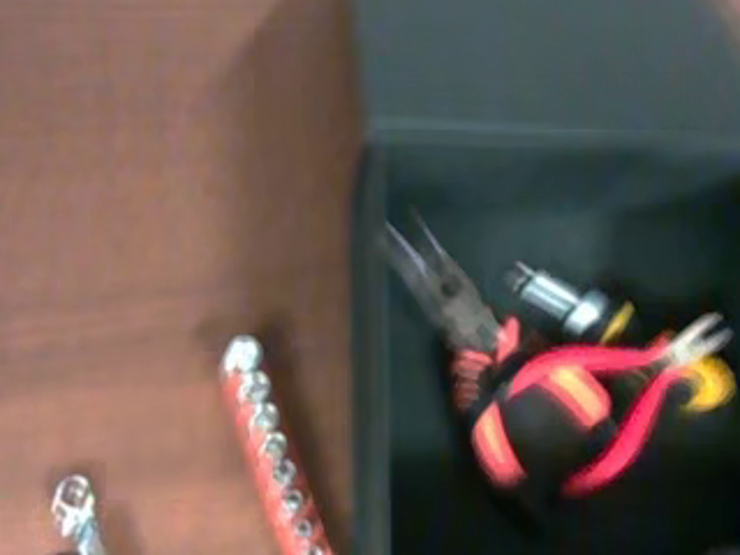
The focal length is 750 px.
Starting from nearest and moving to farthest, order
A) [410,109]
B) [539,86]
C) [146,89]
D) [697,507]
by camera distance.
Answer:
1. [410,109]
2. [539,86]
3. [697,507]
4. [146,89]

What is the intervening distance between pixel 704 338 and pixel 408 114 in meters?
0.17

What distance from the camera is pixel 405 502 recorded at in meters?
0.35

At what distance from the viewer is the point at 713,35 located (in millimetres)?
380

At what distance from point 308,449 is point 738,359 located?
21.9 cm

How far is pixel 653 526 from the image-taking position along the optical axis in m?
0.35

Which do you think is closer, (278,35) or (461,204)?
(461,204)

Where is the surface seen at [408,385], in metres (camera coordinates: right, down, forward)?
(0.019, 0.052, 0.361)

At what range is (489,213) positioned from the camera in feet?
1.27

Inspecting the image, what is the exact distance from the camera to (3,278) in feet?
1.17

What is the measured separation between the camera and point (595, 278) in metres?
0.39

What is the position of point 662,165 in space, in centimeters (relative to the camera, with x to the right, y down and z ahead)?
(13.4, -5.1, 33.9)

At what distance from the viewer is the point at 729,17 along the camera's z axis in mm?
441

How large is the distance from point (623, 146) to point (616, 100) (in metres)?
0.03

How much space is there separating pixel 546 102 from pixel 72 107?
22.8 centimetres

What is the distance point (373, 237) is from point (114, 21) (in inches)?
7.64

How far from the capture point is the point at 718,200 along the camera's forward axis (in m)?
0.38

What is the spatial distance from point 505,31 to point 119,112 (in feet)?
0.63

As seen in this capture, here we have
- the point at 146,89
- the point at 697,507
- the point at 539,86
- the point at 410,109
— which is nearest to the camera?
the point at 410,109

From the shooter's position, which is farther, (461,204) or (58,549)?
(461,204)

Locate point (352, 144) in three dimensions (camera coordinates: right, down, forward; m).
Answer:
(-0.008, -0.068, 0.392)

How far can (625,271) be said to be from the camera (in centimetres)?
38.8

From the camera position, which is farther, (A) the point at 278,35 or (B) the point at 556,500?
(A) the point at 278,35
